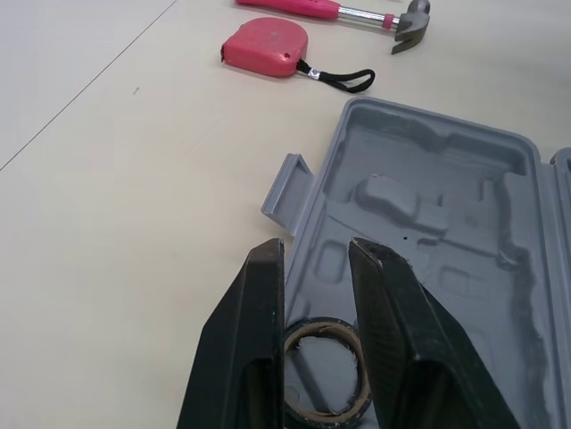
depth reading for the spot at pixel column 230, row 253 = 7.0 inches
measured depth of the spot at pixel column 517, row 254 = 6.9 inches
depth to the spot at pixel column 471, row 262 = 7.0 inches
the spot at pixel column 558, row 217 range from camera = 7.1 inches
